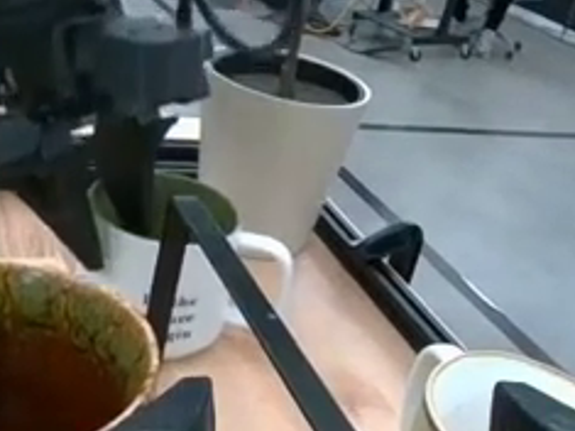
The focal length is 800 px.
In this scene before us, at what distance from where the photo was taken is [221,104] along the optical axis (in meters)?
0.595

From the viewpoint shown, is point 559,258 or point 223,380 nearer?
point 223,380

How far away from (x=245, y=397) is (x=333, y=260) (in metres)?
0.210

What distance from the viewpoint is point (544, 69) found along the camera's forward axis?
554.9 cm

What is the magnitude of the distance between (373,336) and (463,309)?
197.8cm

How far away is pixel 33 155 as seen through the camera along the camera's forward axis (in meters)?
0.395

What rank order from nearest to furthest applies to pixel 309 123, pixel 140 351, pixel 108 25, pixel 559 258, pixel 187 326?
pixel 140 351, pixel 108 25, pixel 187 326, pixel 309 123, pixel 559 258

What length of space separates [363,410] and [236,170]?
0.690ft

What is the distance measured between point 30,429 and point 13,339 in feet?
0.120

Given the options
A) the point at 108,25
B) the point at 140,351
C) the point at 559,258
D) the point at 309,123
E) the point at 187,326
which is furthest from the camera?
the point at 559,258

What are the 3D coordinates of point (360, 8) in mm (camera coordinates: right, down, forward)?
(500, -1392, 5505)

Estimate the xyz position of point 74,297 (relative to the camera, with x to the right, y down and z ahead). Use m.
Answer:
(-0.075, 0.029, 0.279)

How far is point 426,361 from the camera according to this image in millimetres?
378

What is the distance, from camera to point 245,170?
607 millimetres

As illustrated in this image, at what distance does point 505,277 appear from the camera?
272.6 cm

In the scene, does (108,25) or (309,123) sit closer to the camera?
(108,25)

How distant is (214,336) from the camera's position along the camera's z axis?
0.527m

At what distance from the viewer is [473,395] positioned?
34.1 centimetres

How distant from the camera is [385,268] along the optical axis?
65.5 centimetres

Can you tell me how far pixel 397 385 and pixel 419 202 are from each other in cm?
265.4

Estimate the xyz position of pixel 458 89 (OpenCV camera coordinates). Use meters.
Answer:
(1.013, -0.734, 4.751)

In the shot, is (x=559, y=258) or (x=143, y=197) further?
(x=559, y=258)

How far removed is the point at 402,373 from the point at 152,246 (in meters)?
0.211
